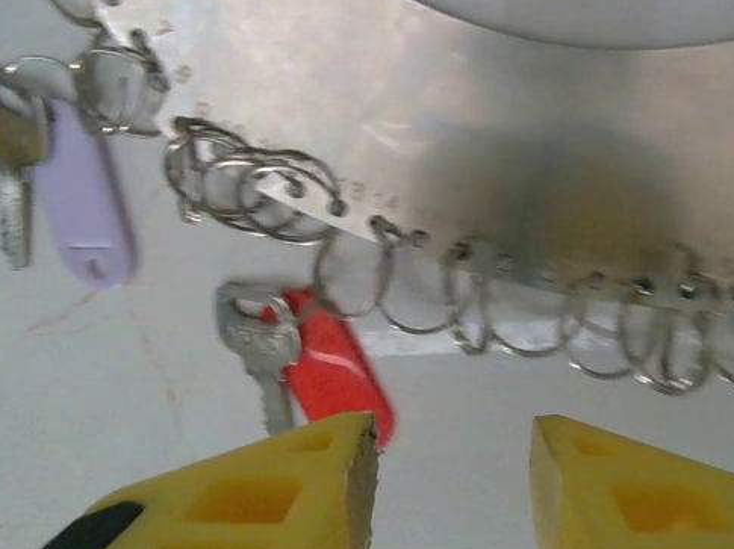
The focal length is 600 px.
> gripper needs to line up with the small key @ <15, 136> — move left or right?
Left
> Getting the red-tagged key @ <332, 380> to the small key @ <15, 136> means moving it which way on screen, right or left?
Left
> To get the small key @ <15, 136> onto the red-tagged key @ <332, 380>, is the required image direction down or up?
Down
